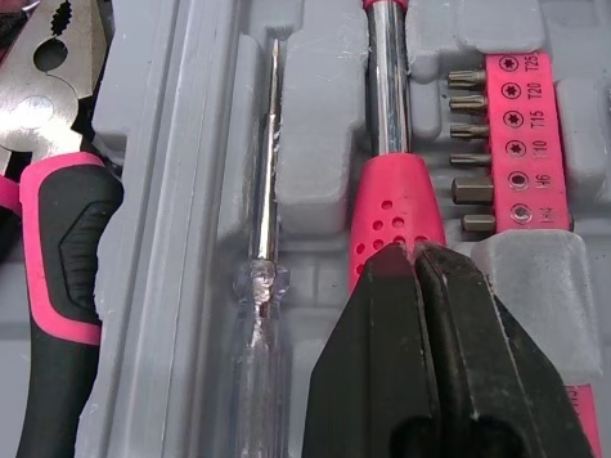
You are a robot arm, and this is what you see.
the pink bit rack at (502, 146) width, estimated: 1.6 cm.
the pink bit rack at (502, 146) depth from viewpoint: 11.5 cm.
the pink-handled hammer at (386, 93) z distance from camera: 12.4 cm.
